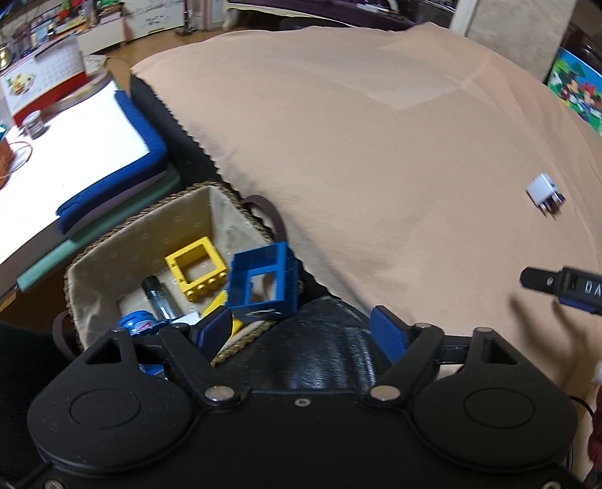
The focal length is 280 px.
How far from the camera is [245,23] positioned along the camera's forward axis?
73.19 inches

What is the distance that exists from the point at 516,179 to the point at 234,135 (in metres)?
0.385

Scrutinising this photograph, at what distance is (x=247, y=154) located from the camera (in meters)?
0.308

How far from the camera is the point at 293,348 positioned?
215 millimetres

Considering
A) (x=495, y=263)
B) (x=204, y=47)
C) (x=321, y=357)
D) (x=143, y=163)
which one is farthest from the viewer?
(x=204, y=47)

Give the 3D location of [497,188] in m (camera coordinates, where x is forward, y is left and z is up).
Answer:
(0.286, -0.242, 0.072)

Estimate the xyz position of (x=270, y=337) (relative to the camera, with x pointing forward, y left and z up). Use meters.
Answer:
(0.235, 0.029, -0.080)

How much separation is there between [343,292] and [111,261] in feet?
0.879

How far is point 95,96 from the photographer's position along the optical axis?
508 millimetres

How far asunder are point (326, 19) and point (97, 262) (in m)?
1.585

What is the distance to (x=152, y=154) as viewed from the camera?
0.385 meters

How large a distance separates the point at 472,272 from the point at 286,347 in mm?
183

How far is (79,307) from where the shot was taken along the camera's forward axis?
230 mm

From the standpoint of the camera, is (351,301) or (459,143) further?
(459,143)

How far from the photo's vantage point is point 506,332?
0.200 meters

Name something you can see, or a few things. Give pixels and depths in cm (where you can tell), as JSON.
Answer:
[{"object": "dark tube", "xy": [158, 297], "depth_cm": 30.1}, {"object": "blue frame brick", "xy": [263, 282], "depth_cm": 30.4}, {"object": "yellow frame brick", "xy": [196, 269], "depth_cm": 35.2}, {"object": "low white table", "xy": [57, 143]}, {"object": "white plug adapter", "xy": [544, 190]}, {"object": "woven basket", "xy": [113, 241], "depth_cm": 26.9}]

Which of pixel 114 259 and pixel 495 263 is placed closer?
pixel 495 263

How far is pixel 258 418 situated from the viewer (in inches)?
2.08
